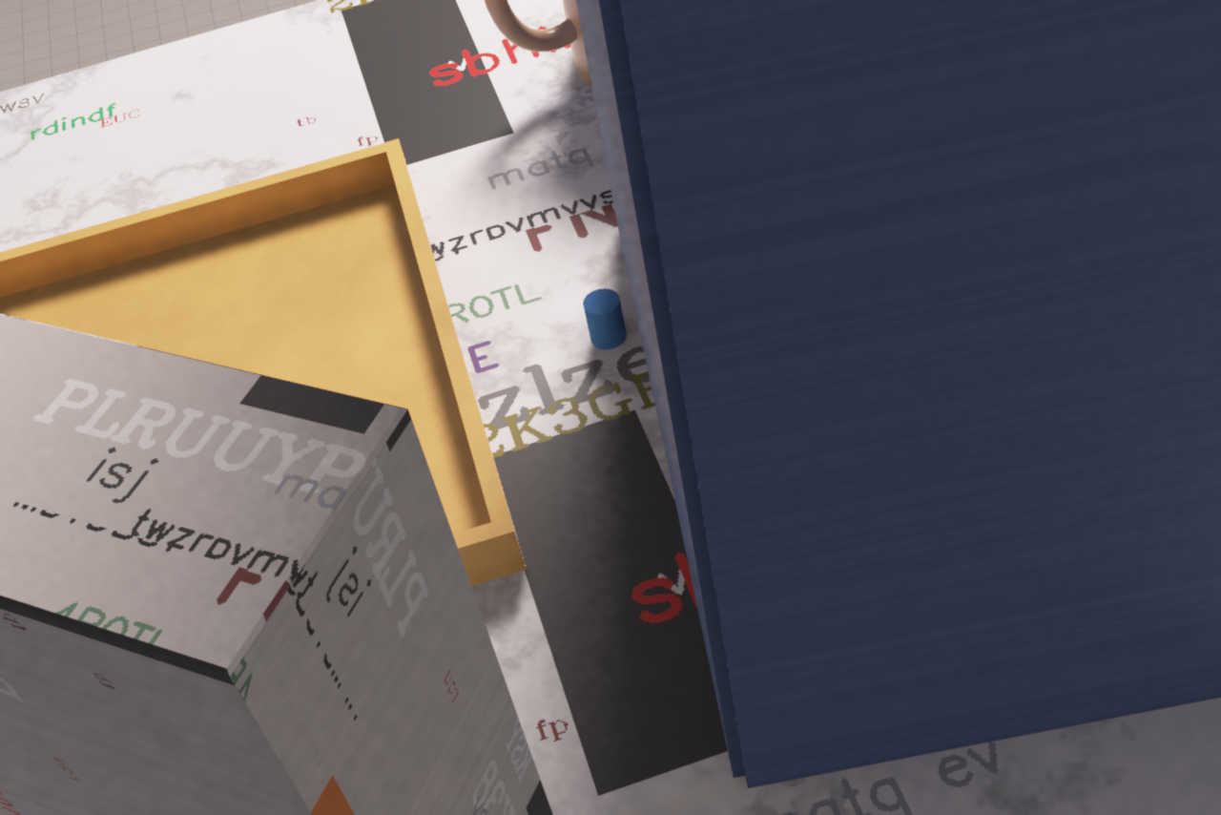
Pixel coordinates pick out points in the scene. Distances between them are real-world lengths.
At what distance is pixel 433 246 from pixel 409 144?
0.246 feet

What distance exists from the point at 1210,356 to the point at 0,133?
0.60 m

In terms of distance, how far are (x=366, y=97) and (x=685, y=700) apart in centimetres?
37.0

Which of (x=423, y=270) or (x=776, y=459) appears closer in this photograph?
(x=776, y=459)

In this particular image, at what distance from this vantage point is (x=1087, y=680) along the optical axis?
0.42 metres

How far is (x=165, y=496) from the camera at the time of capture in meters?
0.26

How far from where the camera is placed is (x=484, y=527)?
498 millimetres

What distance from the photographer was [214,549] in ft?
0.83

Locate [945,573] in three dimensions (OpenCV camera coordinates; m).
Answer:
(0.084, 0.041, 0.379)

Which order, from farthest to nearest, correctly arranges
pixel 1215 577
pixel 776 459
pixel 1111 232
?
pixel 1215 577
pixel 776 459
pixel 1111 232

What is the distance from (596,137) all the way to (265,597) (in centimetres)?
45.1

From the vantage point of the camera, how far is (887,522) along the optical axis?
362 millimetres

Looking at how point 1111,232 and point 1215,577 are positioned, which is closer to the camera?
point 1111,232

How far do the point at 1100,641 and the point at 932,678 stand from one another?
4.6 centimetres

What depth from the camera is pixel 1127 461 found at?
14.05 inches

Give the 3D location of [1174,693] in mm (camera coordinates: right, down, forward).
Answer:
(162, 82, 436)

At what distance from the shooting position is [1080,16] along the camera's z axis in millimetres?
266

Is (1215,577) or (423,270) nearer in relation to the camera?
(1215,577)

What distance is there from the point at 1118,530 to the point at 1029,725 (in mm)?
88

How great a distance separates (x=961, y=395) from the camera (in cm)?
33.3

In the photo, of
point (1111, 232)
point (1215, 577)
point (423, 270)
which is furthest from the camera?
point (423, 270)

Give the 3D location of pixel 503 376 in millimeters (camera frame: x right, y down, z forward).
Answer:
(-41, -12, 575)

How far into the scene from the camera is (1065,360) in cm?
32.9
